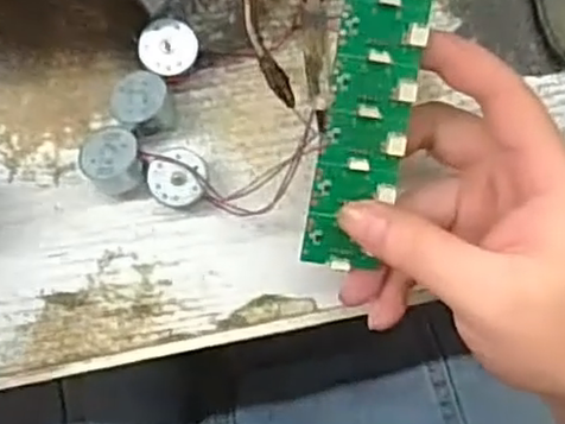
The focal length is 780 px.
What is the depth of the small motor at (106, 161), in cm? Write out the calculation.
Opposite edges: (113, 124), (113, 197)
Real size ~ 2.9 cm
Size in pixels = 197 - 124 = 73 px
Depth = focal length * real size / size in pixels = 780 * 2.9 / 73 = 31.0 cm
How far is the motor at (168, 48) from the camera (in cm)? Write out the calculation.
Opposite edges: (137, 48), (199, 48)
Real size ~ 2.6 cm
Size in pixels = 199 - 137 = 62 px
Depth = focal length * real size / size in pixels = 780 * 2.6 / 62 = 32.7 cm
